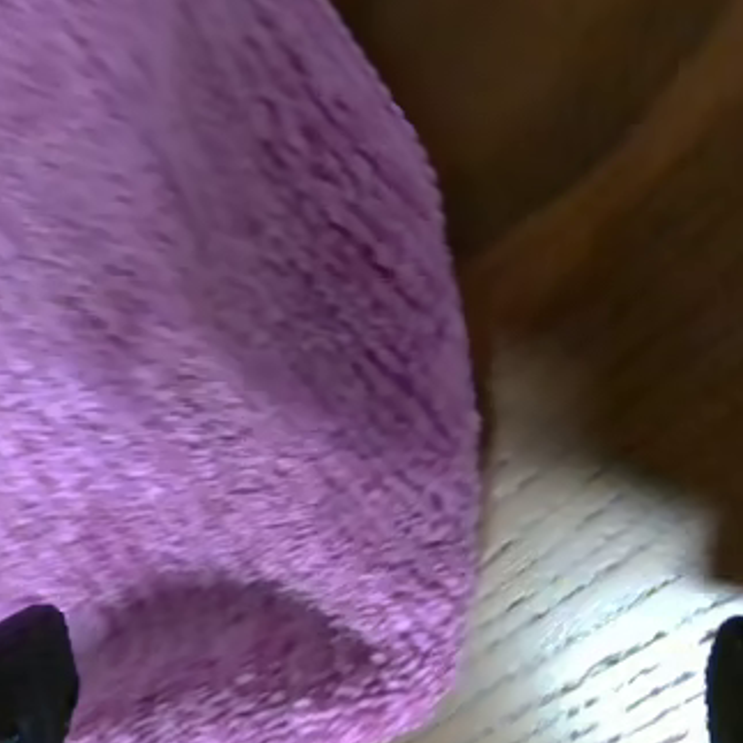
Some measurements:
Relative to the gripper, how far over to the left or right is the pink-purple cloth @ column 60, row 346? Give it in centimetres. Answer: 5.7 centimeters left
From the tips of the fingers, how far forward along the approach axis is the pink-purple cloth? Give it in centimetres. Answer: 5.1 centimeters
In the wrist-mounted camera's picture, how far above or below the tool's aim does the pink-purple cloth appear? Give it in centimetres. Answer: 2.5 centimeters up
